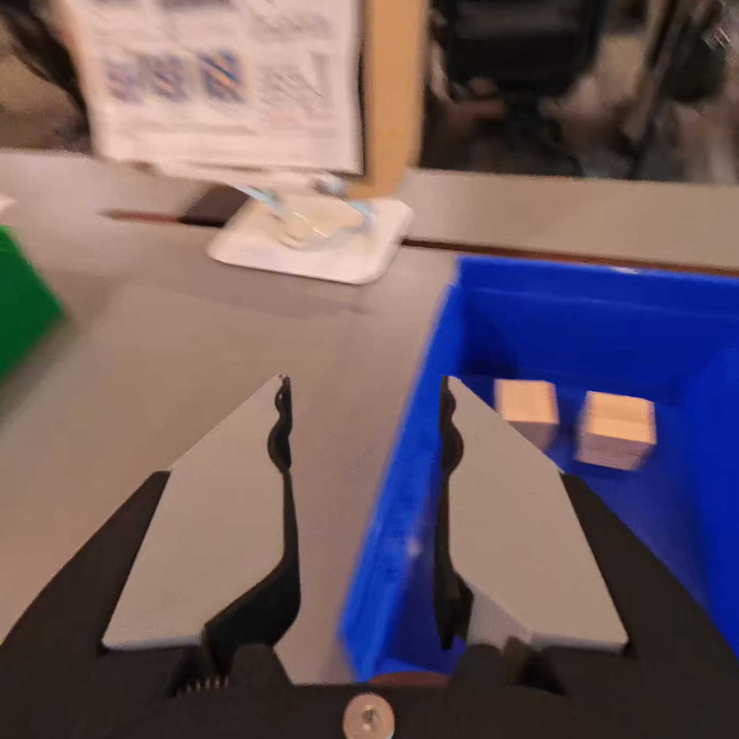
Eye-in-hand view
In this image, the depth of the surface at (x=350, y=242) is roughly fifty-six centimetres.
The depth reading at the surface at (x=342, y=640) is eighteen centimetres.
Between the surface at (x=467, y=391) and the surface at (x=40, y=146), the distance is three hundred ninety-three centimetres.
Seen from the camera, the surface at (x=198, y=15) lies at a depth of thirty-nine centimetres.
